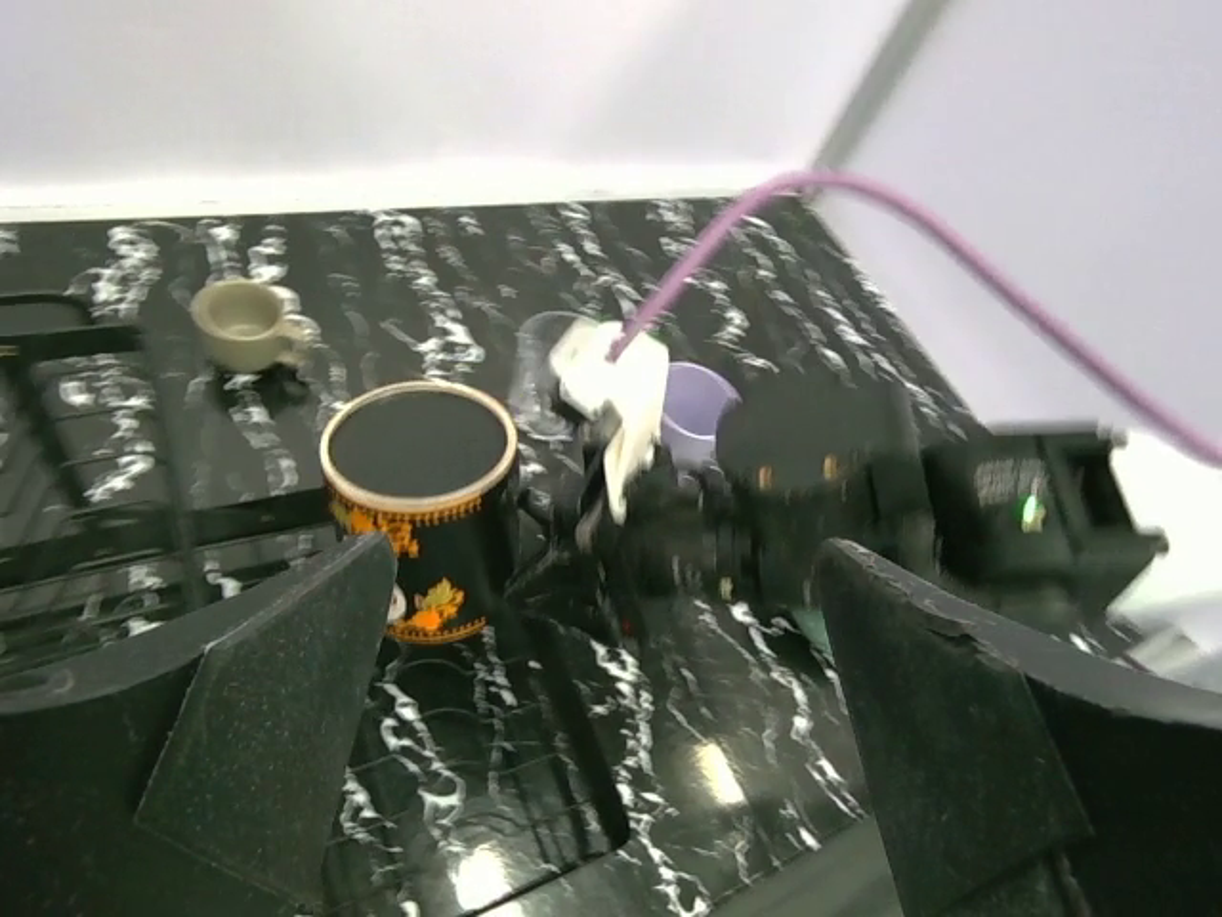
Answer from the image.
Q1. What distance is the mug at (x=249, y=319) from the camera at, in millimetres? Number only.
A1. 620

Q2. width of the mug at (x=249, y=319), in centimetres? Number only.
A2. 7.6

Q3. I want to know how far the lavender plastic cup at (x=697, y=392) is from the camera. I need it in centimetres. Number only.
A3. 64.5

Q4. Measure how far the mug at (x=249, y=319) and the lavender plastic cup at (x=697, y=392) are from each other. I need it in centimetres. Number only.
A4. 38.4

